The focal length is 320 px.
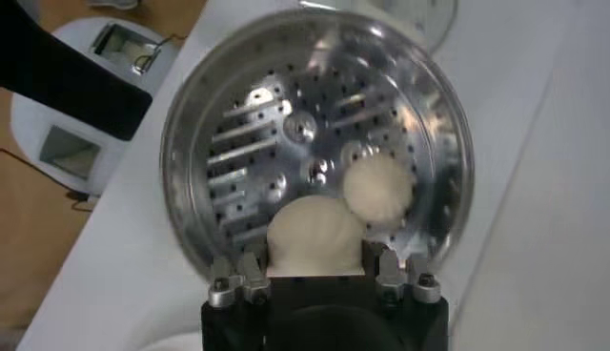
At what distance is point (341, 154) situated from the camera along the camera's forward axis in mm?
367

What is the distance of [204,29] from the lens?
524 mm

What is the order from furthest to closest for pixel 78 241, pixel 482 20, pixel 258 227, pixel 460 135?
pixel 482 20, pixel 78 241, pixel 258 227, pixel 460 135

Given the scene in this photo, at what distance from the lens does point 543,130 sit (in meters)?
0.542

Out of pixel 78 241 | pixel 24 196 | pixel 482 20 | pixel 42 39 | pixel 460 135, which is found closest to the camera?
pixel 460 135

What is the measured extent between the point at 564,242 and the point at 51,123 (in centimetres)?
135.1

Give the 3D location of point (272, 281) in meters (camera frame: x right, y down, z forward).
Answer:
(-0.018, 0.053, 0.164)

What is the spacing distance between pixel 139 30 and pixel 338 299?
48.08 inches

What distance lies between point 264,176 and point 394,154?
0.153 m

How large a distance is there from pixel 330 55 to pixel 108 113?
825 mm

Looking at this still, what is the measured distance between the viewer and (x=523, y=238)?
52.9 cm

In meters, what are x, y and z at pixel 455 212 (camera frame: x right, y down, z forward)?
(0.143, 0.030, 0.303)

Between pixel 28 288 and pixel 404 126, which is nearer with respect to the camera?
pixel 404 126

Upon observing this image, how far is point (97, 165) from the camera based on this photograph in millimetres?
992

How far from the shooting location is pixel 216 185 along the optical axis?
1.170 feet

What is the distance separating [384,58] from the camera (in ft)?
1.141

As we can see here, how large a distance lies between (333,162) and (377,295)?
22.9 centimetres

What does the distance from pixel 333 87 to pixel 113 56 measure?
104.3cm

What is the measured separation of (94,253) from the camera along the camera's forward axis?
0.479m

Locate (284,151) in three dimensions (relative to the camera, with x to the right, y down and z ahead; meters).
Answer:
(-0.026, -0.035, 0.365)

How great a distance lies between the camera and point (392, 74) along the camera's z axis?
1.186ft

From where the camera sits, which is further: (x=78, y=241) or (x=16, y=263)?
(x=16, y=263)
